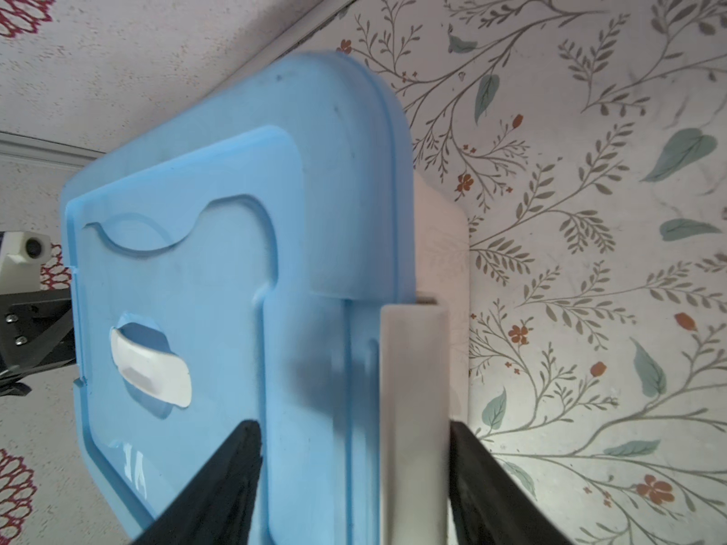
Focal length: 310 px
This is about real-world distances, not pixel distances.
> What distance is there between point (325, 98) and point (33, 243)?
41.9 cm
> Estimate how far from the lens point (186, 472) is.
16.2 cm
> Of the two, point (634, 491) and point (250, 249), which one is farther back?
Point (634, 491)
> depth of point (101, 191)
20.3 cm
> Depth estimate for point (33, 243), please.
31.7 cm
